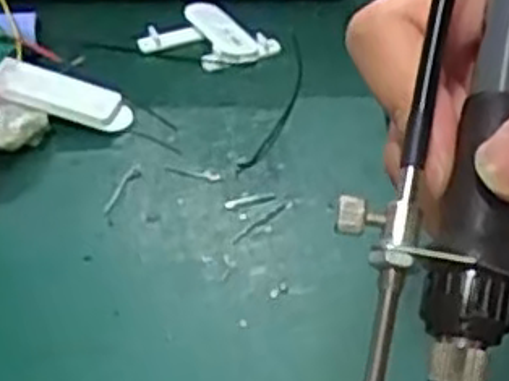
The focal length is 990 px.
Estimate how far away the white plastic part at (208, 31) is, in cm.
46.1
